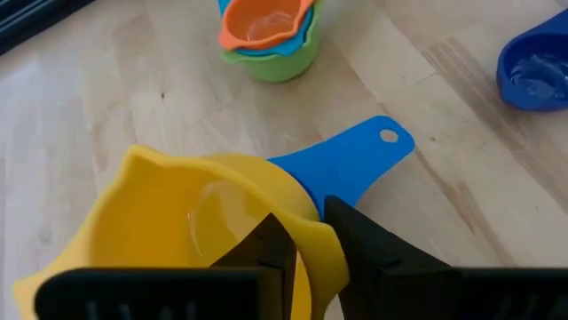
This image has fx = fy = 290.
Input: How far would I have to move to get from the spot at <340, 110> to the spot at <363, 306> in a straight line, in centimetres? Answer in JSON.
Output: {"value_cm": 15.9}
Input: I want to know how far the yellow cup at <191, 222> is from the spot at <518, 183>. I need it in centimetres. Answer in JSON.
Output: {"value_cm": 18.0}
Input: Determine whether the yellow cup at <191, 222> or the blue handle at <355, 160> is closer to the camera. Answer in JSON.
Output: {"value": "yellow cup"}
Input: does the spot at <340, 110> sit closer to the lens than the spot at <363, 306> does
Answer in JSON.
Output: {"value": false}
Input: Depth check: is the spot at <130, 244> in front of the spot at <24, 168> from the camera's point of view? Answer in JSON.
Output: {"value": true}
